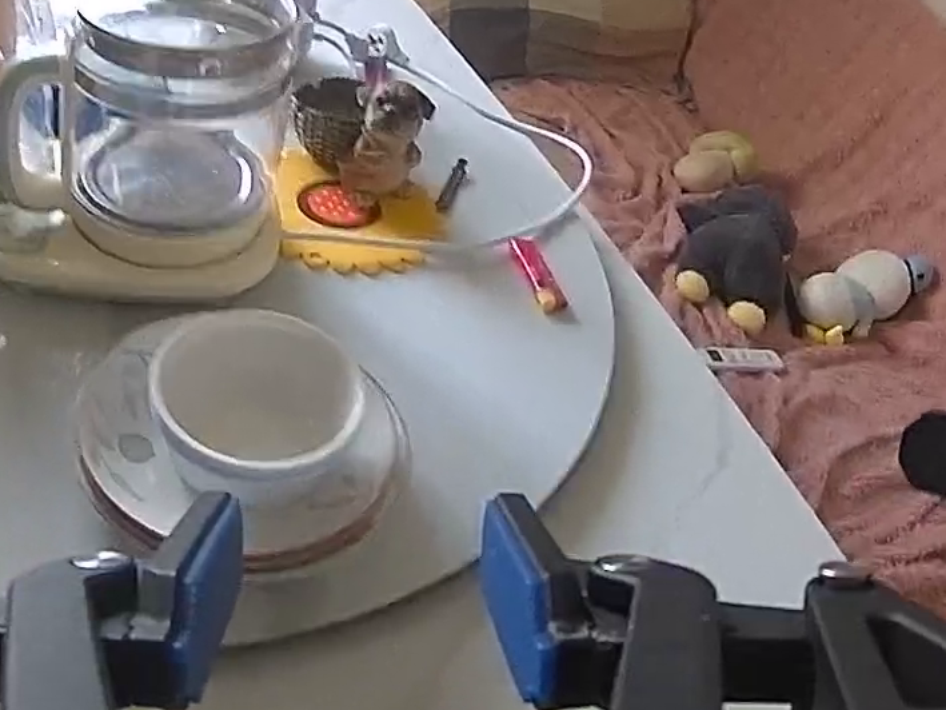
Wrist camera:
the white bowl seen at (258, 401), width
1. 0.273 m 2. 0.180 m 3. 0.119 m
3
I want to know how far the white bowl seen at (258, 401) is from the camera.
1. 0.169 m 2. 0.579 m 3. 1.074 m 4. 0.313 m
2
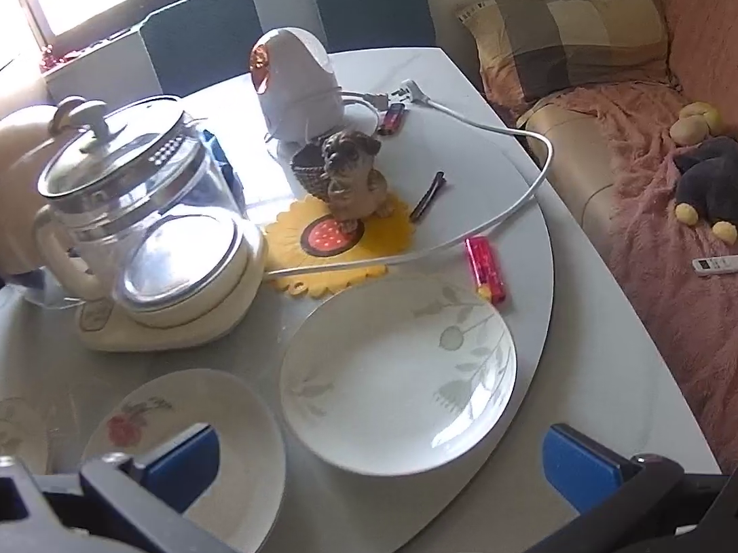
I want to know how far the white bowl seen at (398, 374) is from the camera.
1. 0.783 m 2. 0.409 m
2
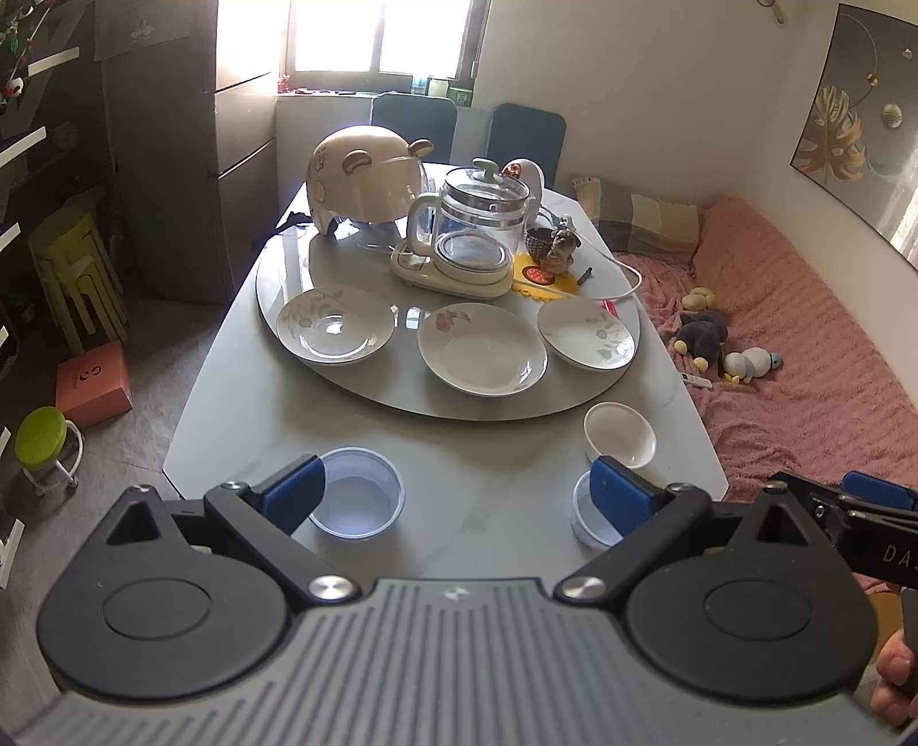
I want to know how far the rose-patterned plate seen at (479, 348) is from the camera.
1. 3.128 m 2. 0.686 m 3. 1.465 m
2
